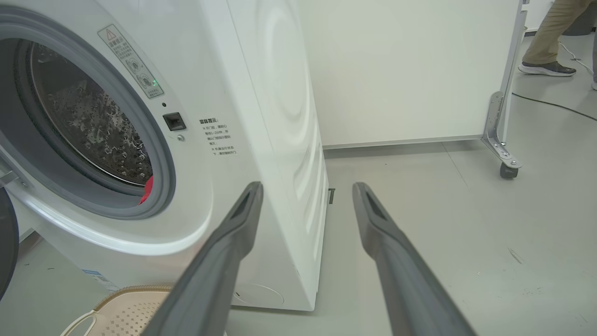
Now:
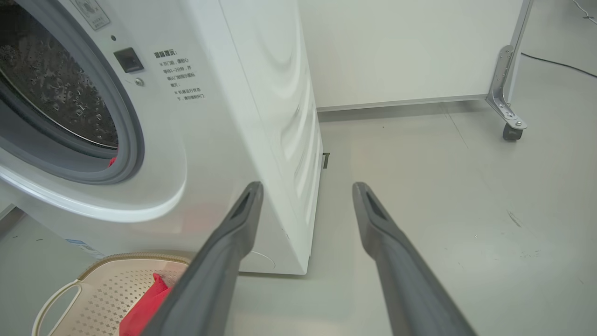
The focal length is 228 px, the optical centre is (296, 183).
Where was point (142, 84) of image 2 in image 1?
[183, 139]
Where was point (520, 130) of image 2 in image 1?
[516, 169]
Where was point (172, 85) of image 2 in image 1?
[211, 143]
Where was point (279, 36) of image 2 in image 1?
[292, 94]
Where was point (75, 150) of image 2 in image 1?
[106, 188]
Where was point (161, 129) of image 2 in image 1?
[193, 175]
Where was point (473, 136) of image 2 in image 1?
[472, 173]
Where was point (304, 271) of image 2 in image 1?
[312, 308]
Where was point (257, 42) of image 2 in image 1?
[276, 103]
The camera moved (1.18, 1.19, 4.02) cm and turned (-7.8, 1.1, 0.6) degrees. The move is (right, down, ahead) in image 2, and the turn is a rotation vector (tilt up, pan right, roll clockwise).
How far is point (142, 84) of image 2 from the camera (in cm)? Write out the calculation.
Match in image 1: (183, 139)
Lens distortion: small
Without the rotation = (183, 139) rotated by (7.8, -1.1, -0.6) degrees = (173, 106)
Parallax in x = 173 - 142 = 31 px
Pixels from centre = 173 - 296 = -123 px
Depth = (focal length · move right - pixels from centre · move ahead) / parallax = (228 · 1.18 - (-123) · 4.02) / 31 = (269.04 - (-494.46)) / 31 = 763.5 / 31 = 24.6 cm
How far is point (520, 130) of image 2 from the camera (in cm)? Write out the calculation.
Match in image 1: (516, 169)
Lens distortion: too large to triangulate
Depth ≈ 65.4 cm
